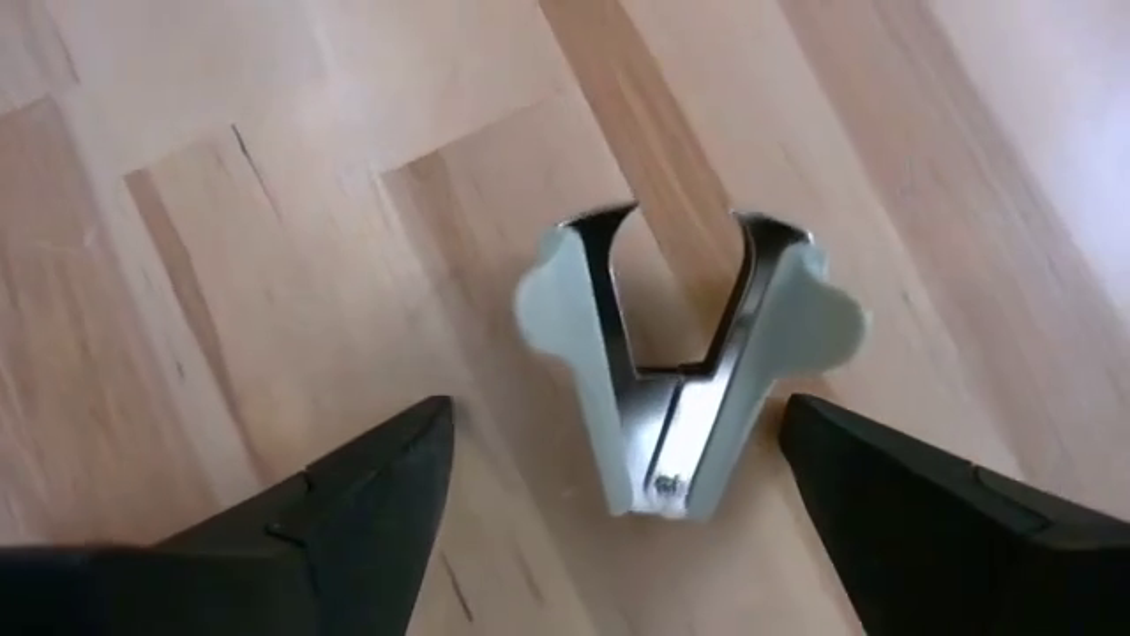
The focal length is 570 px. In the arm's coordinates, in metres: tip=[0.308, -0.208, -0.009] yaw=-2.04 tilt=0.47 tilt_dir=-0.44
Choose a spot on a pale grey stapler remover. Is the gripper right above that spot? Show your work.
Pale grey stapler remover: pixel (668, 416)
Spot straight below the gripper: (631, 416)
Offset right in the picture ~ 0.005 m
Offset up in the picture ~ 0.001 m
Picture right, in the arm's axes = (cos(yaw), sin(yaw)) = (cos(-2.04), sin(-2.04)) = (-0.452, -0.892)
Picture up, in the arm's axes = (-sin(yaw), cos(yaw)) = (0.892, -0.452)
Move = offset right * picture right + offset up * picture up = 0.005 * (-0.452, -0.892) + 0.001 * (0.892, -0.452) = (-0.001, -0.005) m
Goal = tip + move = (0.308, -0.208) + (-0.001, -0.005) = (0.307, -0.213) m
Distance to move = sqrt((-0.001)**2 + (-0.005)**2) = 0.005 m
Lined up (within 0.02 m)? 0.005 < 0.02, so yes
